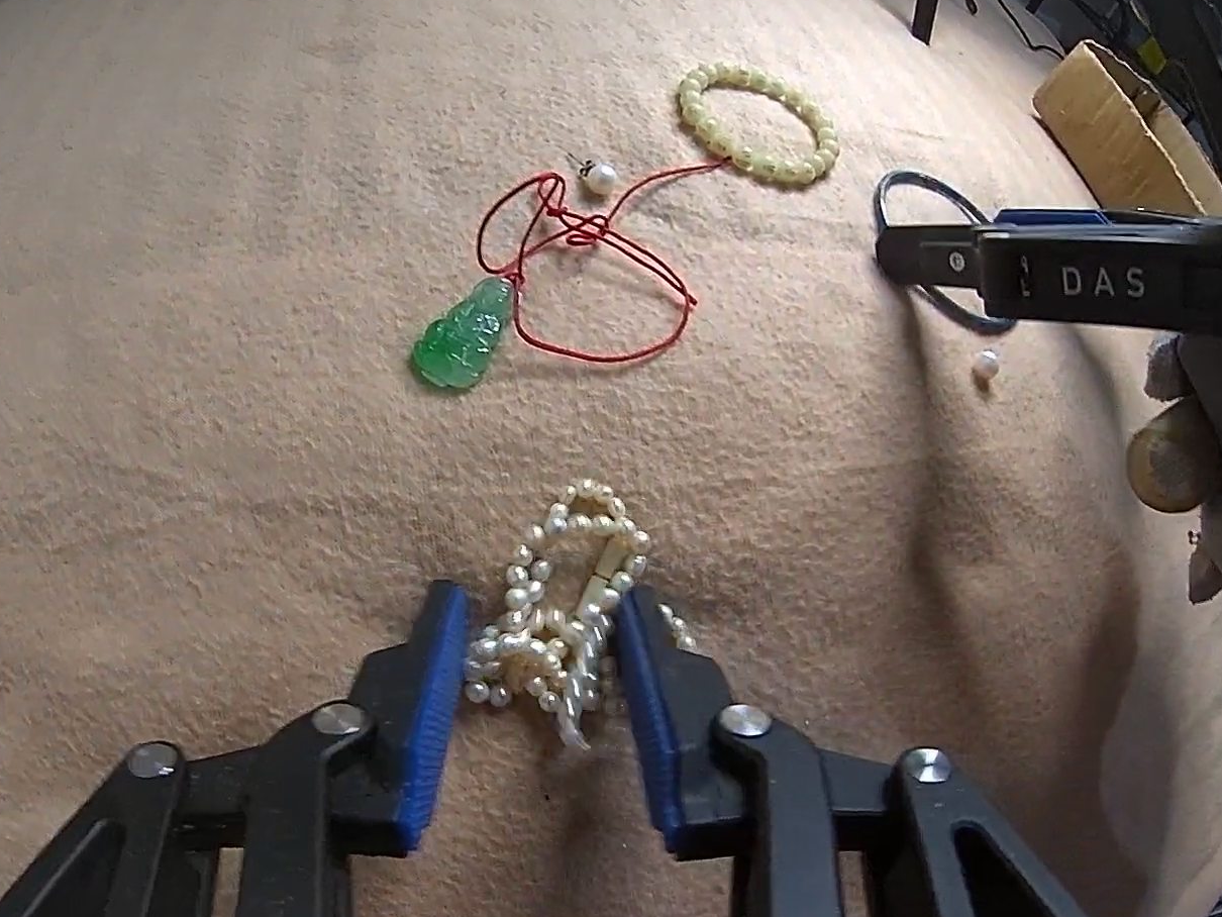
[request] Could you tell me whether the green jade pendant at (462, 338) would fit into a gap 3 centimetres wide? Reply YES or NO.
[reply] YES
